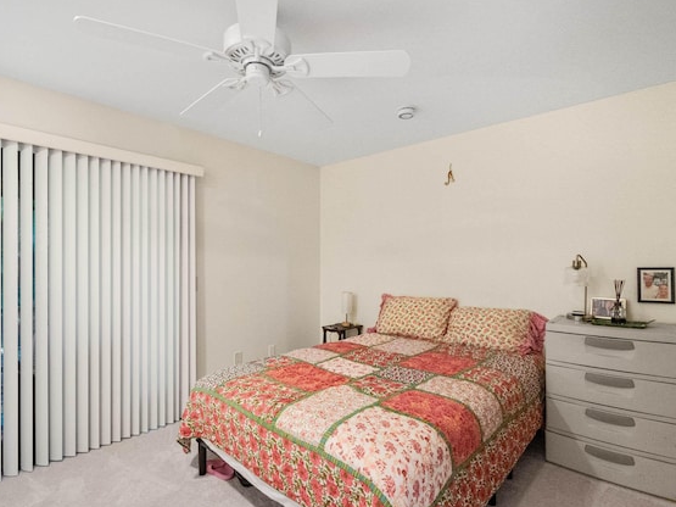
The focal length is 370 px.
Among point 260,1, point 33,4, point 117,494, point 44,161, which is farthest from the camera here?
point 44,161

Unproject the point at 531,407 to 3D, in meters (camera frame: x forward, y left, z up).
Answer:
(2.23, -1.19, -0.95)

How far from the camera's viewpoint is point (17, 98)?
2326 mm

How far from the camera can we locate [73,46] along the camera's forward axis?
78.5 inches

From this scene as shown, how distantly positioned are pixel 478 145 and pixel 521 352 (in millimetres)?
1759

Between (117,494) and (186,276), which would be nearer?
(117,494)

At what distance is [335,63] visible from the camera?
1.61 meters

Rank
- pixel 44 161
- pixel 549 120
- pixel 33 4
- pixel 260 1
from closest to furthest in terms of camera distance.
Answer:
pixel 260 1 → pixel 33 4 → pixel 44 161 → pixel 549 120

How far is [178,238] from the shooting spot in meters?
3.03

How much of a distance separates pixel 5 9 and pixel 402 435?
2.56m

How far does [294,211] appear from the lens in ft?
13.5

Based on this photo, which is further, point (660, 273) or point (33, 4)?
point (660, 273)

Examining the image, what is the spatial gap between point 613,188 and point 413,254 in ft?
5.37

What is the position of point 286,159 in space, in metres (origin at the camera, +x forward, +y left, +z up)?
(4.04, 0.56, 1.02)

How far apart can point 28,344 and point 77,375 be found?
38 centimetres

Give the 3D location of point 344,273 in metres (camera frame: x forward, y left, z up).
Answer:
(4.21, -0.07, -0.24)

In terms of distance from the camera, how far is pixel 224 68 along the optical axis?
2191 millimetres

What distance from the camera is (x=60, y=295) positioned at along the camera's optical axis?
2.40 meters

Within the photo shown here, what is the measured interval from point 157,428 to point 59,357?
0.95 meters

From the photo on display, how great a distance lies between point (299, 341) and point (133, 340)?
1.79m

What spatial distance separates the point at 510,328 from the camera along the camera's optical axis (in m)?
2.75

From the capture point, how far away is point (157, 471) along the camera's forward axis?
7.31 feet

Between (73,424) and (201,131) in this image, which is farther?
(201,131)
